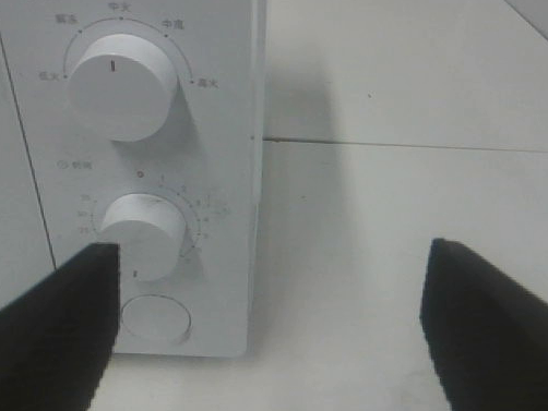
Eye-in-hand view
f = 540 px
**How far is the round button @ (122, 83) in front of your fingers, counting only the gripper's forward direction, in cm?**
8.8

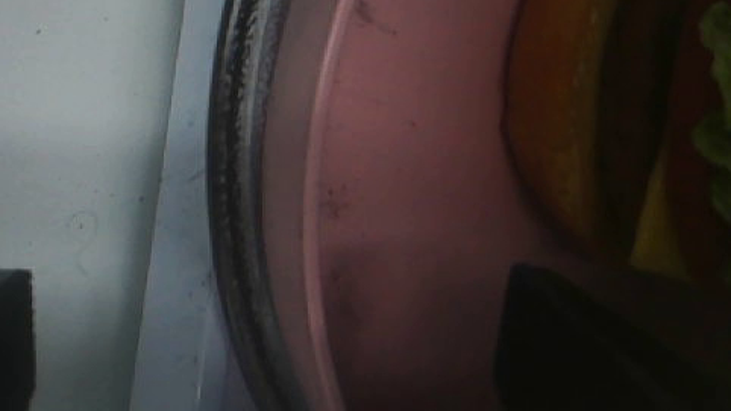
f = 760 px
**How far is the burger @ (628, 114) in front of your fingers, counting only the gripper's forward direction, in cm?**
6.9

